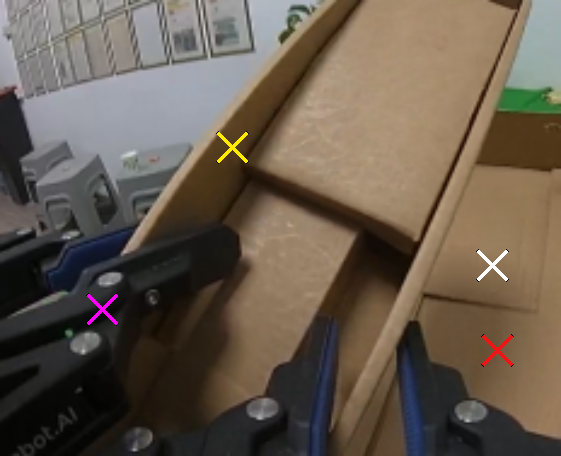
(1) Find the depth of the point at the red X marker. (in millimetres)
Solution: About 255 millimetres
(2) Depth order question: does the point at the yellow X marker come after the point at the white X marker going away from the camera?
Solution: No
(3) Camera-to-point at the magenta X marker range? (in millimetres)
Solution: About 95 millimetres
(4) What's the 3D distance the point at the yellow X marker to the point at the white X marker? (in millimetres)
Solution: About 249 millimetres
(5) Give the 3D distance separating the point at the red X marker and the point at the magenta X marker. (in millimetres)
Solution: About 263 millimetres
